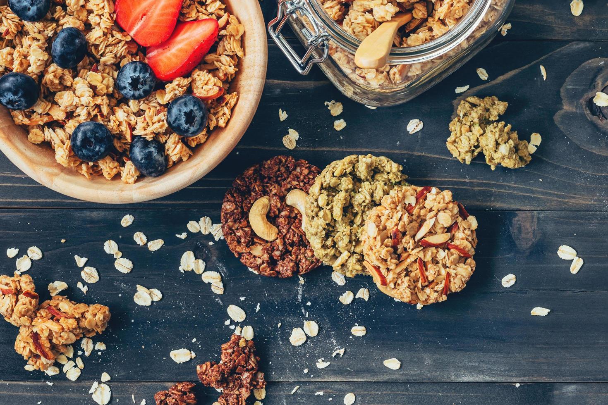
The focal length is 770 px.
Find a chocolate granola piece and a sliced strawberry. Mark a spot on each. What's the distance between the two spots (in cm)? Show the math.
Chocolate granola piece: at (278, 215), depth ≈ 35.5 cm
Sliced strawberry: at (182, 48), depth ≈ 30.7 cm
Difference in the image plane ≈ 7.6 cm
Depth difference = 35.5 - 30.7 = 4.8 cm
Straight-line distance = sqrt(difference in the image plane^2 + depth difference^2) = sqrt(7.6^2 + 4.8^2) = 9.0 cm
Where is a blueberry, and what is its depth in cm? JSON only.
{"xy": [187, 115], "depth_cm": 30.2}
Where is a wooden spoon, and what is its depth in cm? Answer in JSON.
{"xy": [380, 42], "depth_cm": 29.4}
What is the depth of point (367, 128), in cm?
36.5
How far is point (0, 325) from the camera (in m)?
0.369
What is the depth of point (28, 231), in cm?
36.9
